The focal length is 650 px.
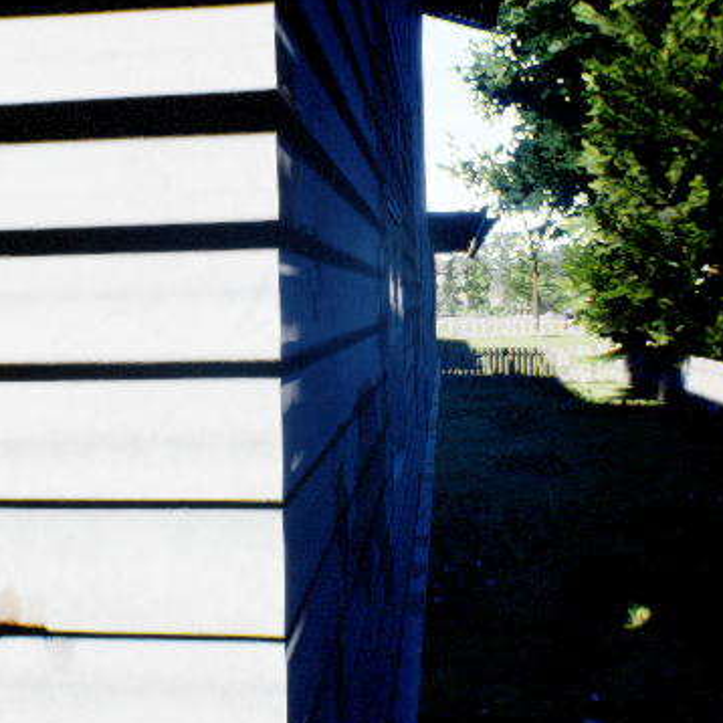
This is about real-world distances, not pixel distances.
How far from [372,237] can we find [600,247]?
1621 centimetres

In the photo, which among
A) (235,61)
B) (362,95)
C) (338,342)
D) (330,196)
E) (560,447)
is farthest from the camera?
(560,447)

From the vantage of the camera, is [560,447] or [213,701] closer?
[213,701]

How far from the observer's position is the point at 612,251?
59.0ft

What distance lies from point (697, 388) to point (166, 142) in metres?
16.3

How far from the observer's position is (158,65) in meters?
1.11

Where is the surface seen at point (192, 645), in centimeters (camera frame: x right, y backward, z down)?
(-29, -120, 48)

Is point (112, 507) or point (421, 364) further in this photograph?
point (421, 364)

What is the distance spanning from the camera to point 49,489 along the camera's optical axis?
1211 millimetres

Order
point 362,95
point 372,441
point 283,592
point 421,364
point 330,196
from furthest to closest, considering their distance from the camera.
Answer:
point 421,364 → point 372,441 → point 362,95 → point 330,196 → point 283,592

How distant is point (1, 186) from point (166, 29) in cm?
42

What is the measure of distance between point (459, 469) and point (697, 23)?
486 inches

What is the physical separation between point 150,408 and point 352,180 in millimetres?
1124

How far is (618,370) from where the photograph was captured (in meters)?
21.8

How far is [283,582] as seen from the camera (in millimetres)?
1170

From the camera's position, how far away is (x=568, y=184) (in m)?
49.3

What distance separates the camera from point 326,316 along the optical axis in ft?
5.11

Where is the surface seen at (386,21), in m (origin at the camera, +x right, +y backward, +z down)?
(0.15, -3.40, -1.91)

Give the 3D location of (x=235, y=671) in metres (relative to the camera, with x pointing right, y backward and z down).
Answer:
(-0.21, -1.20, 0.52)

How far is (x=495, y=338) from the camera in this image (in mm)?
48597

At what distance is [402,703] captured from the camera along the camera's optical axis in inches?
129

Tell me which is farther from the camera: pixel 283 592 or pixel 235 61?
pixel 283 592

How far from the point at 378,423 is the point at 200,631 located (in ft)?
5.18
